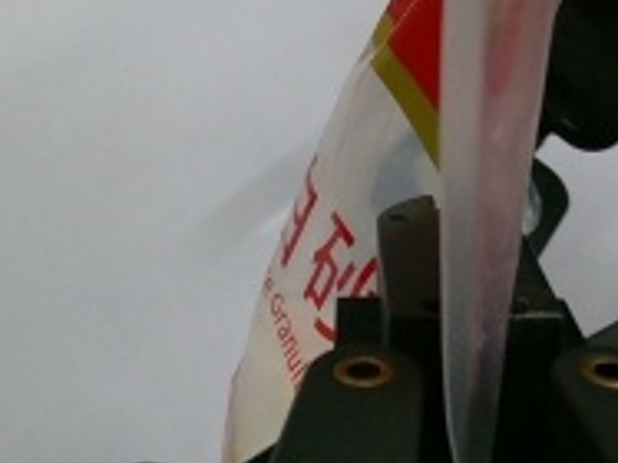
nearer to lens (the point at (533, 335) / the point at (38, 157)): point at (533, 335)
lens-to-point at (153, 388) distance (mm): 290
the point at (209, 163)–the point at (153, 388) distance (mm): 121
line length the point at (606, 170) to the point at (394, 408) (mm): 421
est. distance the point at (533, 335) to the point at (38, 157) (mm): 301
